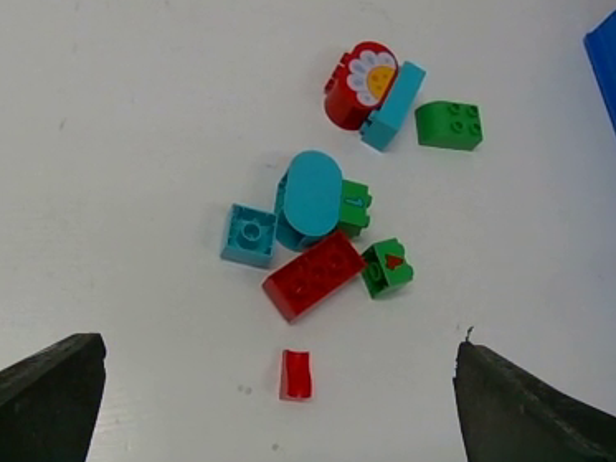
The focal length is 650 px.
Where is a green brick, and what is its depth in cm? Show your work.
Pixel: (446, 126)
Opposite edges: (417, 122), (481, 128)
Size in pixels = √((481 - 417)² + (128 - 122)²) = 64 px
Actual size ≈ 5.0 cm
Depth = focal length · actual size / size in pixels = 650 · 5.0 / 64 = 50.8 cm
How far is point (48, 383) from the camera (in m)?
0.12
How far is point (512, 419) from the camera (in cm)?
10.8
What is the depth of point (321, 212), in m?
0.43
